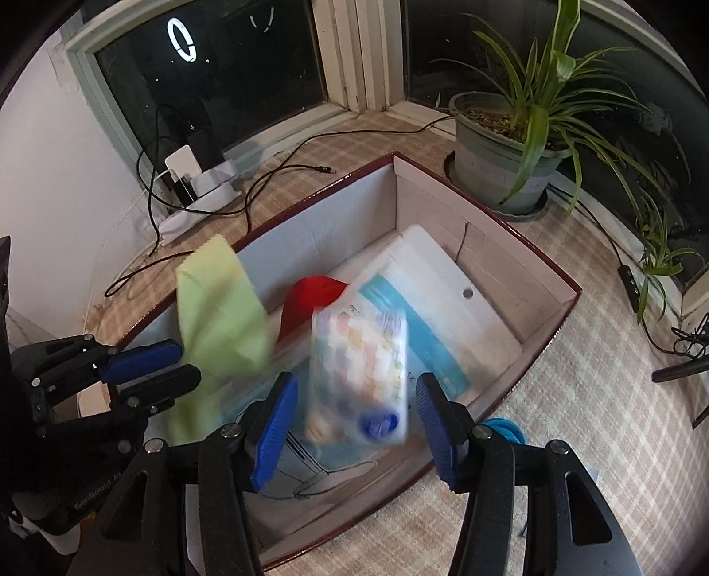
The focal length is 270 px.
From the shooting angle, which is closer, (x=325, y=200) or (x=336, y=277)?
(x=325, y=200)

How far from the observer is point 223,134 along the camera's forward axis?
36.2 cm

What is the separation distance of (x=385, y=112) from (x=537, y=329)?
0.492 m

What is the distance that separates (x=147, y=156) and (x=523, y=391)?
1.829 ft

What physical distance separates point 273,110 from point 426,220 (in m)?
0.391

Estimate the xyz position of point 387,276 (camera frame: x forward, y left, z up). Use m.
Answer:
(0.191, -0.022, 0.022)

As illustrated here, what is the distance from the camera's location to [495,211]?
11.36 inches

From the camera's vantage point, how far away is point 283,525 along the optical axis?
160mm

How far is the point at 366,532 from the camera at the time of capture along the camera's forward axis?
0.167 m

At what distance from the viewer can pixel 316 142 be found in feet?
1.354

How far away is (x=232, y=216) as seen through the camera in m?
0.343

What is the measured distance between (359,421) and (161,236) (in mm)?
381

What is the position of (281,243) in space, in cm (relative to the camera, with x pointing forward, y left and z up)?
(20.6, 5.8, 5.0)

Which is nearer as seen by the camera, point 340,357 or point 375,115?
point 340,357

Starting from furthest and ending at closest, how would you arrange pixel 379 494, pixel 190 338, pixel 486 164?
1. pixel 486 164
2. pixel 190 338
3. pixel 379 494

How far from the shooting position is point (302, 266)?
247 millimetres

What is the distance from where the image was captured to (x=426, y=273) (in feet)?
0.622

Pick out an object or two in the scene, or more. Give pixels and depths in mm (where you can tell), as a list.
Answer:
- checkered packet (359,377)
- box (488,239): 187 mm
- green cloth (222,306): 158 mm
- potted plant (510,164): 221 mm
- white-blue mask packet (439,310): 182 mm
